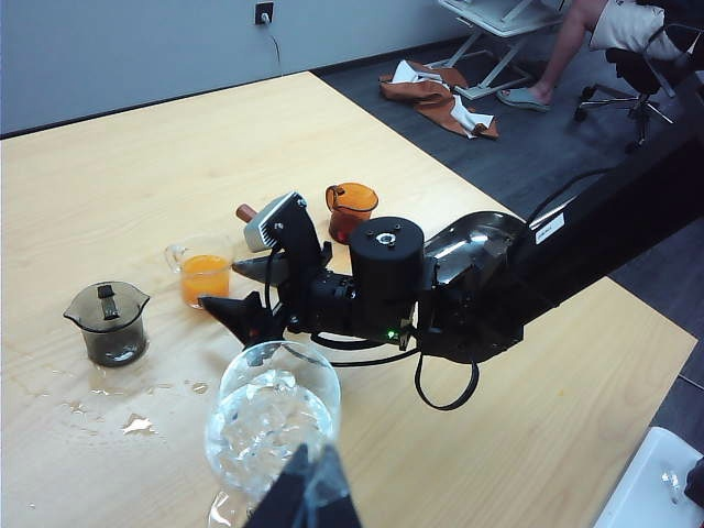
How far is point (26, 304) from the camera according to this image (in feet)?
1.646

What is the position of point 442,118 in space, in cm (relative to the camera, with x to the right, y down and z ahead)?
(44.5, -80.5, 273.3)

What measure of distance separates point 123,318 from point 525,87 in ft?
10.761

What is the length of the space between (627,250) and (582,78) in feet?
12.429

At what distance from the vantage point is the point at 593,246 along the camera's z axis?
297 mm

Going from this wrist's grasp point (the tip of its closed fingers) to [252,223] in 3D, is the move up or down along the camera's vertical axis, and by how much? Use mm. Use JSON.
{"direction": "up", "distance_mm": 73}

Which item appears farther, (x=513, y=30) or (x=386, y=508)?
(x=513, y=30)

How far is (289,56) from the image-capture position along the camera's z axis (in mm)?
2531

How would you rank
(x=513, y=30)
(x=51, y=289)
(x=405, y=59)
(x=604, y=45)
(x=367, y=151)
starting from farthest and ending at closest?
(x=405, y=59) > (x=513, y=30) > (x=604, y=45) > (x=367, y=151) > (x=51, y=289)

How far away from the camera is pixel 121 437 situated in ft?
1.412

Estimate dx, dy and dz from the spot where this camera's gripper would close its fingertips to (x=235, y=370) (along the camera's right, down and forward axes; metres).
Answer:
(-0.062, 0.021, 0.188)

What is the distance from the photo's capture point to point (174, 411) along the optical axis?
0.456 meters

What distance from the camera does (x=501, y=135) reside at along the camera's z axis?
8.921ft

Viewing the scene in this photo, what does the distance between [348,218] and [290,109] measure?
0.345 metres

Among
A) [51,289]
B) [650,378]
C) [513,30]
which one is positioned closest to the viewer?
[51,289]

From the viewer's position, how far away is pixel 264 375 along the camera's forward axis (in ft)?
0.937

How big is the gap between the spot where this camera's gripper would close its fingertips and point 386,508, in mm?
381

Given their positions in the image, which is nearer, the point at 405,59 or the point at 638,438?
the point at 638,438

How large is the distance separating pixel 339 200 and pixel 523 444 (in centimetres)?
35.2

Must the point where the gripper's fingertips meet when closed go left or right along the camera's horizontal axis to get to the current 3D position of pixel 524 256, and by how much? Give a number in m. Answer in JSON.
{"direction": "right", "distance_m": 0.117}

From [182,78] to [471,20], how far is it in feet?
5.363

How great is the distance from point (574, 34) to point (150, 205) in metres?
2.712

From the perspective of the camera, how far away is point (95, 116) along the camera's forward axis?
1.951m

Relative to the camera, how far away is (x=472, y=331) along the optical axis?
1.281 feet

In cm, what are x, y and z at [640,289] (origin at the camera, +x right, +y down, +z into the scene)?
(112.2, 9.8, 201.6)

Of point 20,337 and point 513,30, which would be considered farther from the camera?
point 513,30

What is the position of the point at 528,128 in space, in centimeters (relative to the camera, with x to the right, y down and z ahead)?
(95.2, -78.2, 285.2)
